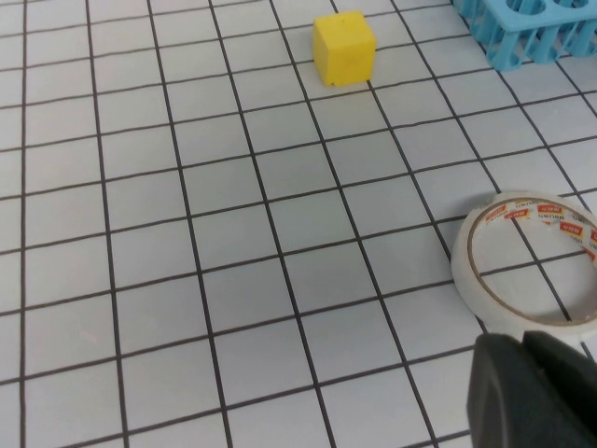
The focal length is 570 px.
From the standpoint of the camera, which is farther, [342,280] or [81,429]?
[342,280]

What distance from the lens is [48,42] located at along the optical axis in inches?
18.27

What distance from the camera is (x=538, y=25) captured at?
41.5cm

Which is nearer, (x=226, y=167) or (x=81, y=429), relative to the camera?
(x=81, y=429)

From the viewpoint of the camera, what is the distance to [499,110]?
43.5 cm

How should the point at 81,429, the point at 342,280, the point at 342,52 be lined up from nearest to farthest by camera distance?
the point at 81,429 < the point at 342,280 < the point at 342,52

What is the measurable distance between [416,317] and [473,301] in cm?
3.3

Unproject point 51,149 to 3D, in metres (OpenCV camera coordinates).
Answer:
(-0.173, -0.057, 0.398)

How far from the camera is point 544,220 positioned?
14.37 inches

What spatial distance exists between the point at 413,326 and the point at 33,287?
8.79 inches

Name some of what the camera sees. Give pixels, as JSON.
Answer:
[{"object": "tape ring", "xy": [522, 270]}]

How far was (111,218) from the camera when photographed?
36.6cm

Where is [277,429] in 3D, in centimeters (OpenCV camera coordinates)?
(-1.2, 10.2, 29.4)

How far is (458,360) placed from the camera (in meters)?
0.32

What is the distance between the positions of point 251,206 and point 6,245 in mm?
152

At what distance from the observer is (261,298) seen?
0.34 m

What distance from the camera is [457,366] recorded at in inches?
12.45

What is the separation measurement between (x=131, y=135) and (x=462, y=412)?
284mm
